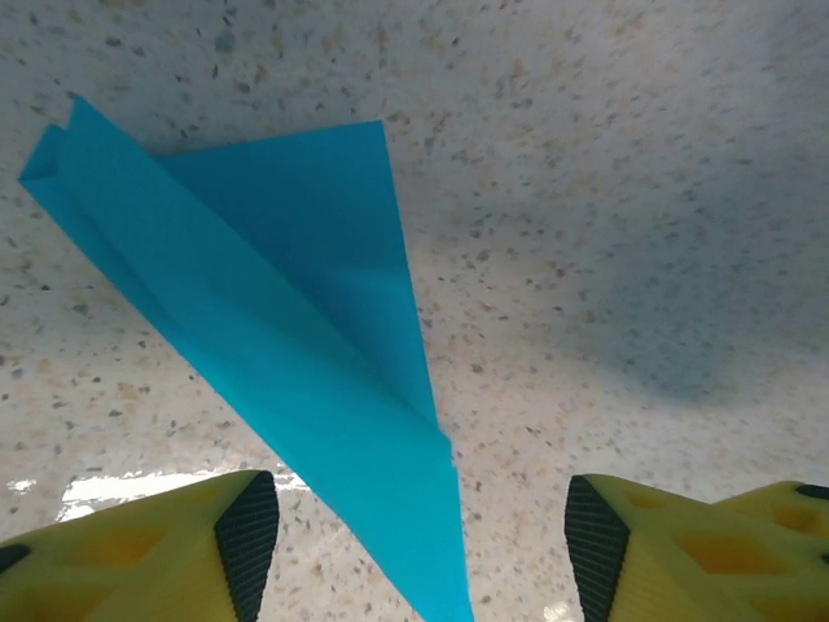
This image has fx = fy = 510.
Prompt: Where does the creased teal paper sheet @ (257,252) lie vertically with respect to the gripper's line of approach, according to the wrist camera? Reply in plain English.
Response: Seen from the wrist camera, the creased teal paper sheet sits off the gripper axis vertically, at 2.9 cm up.

Prompt: How far does the creased teal paper sheet sit to either side of the jaws? Reply in plain English.
Response: The horizontal offset in the image from the tool tip to the creased teal paper sheet is 4.1 cm to the left.

Prompt: From the tips of the fingers, how far forward along the approach axis is the creased teal paper sheet? Reply in plain English.
Response: To be level with the creased teal paper sheet, the gripper must still advance 4.9 cm.

